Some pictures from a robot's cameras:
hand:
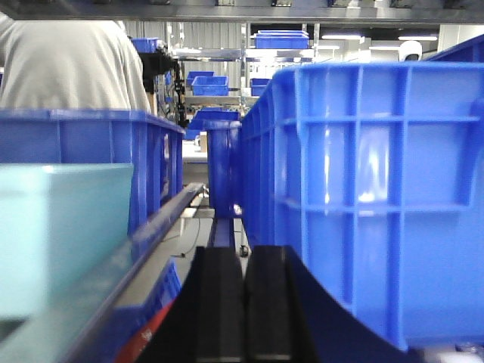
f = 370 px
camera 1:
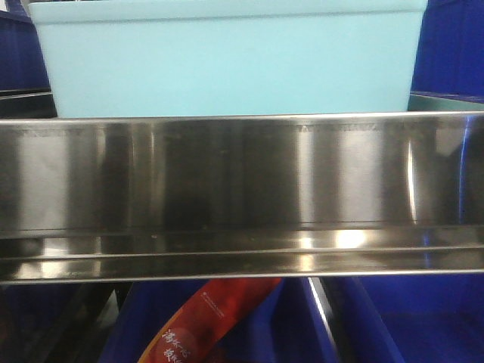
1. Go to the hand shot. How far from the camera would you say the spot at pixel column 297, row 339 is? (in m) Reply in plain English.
0.078 m from the camera.
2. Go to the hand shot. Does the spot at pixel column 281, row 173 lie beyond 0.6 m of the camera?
no
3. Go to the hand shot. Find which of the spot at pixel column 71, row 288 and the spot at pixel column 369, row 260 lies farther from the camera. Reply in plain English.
I think the spot at pixel column 71, row 288.
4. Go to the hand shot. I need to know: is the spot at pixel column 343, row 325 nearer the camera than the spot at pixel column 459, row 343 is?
yes
